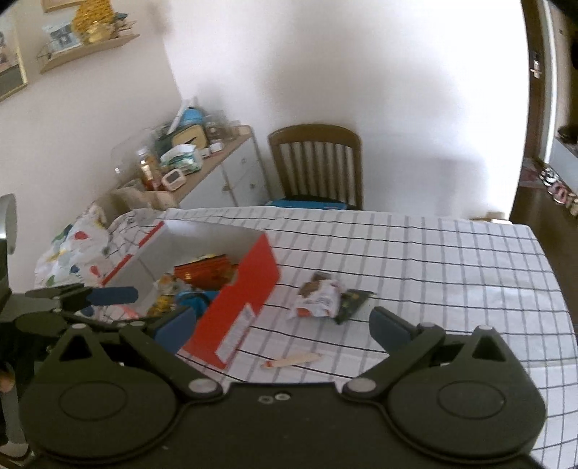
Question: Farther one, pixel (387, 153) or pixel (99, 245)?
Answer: That's pixel (387, 153).

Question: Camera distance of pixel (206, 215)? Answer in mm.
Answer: It's roughly 711 mm from the lens.

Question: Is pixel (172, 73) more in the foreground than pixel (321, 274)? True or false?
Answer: False

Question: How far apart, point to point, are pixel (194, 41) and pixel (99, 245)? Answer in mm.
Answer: About 981 mm, straight-line.

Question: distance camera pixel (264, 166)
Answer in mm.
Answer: Its depth is about 1284 mm.

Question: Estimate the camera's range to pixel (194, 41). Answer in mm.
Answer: Its depth is about 915 mm.

